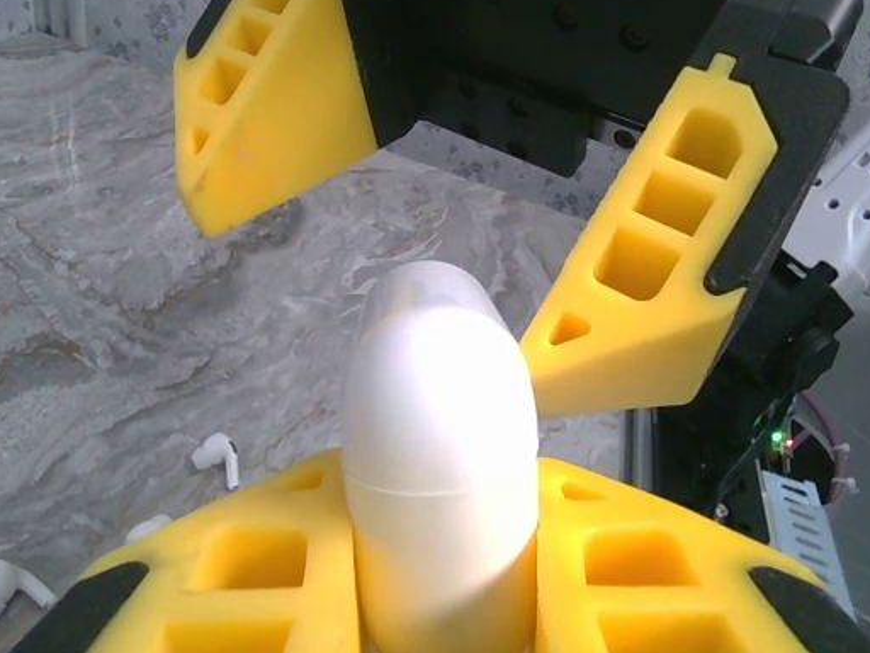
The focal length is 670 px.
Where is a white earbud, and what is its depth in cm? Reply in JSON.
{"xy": [218, 449], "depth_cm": 35.7}
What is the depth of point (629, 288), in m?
0.11
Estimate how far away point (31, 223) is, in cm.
48.7
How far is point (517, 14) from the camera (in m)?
0.15
